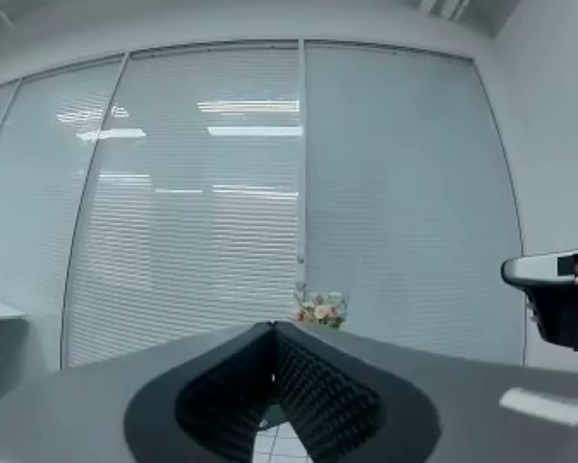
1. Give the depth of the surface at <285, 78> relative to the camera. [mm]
approx. 1233 millimeters
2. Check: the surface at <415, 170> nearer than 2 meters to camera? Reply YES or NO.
YES
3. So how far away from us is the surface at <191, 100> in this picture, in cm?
approx. 121.1 centimeters
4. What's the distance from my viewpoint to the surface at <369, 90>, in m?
approx. 1.215 meters
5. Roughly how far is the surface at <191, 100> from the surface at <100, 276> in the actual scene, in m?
approx. 1.008 meters
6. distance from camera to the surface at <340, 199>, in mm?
approx. 1109 millimeters
